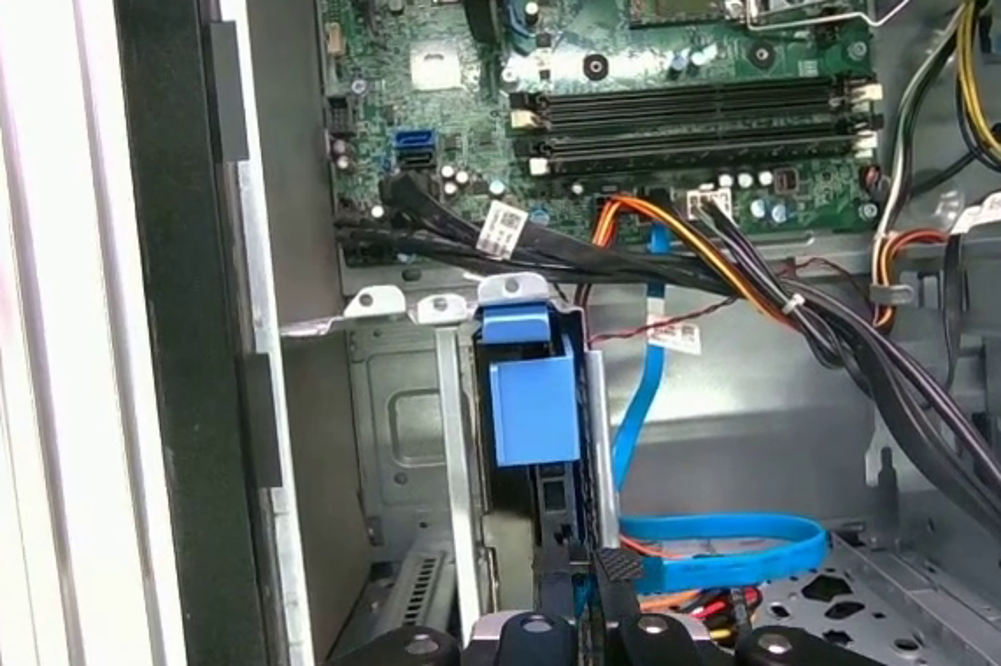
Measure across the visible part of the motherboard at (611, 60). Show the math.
Actual span ~ 24.5 cm
Opposite edges: (325, 60), (872, 60)
Apparent span = 872 - 325 = 547 px
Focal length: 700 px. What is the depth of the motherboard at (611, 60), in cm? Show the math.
Depth = focal length * actual span / apparent span = 700 * 24.5 / 547 = 31.4 cm
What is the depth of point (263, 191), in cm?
16.1
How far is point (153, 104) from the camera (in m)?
0.152
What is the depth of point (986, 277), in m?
0.247
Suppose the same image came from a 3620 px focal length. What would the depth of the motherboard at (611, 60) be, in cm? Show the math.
Depth = focal length * actual span / apparent span = 3620 * 24.5 / 547 = 162.1 cm
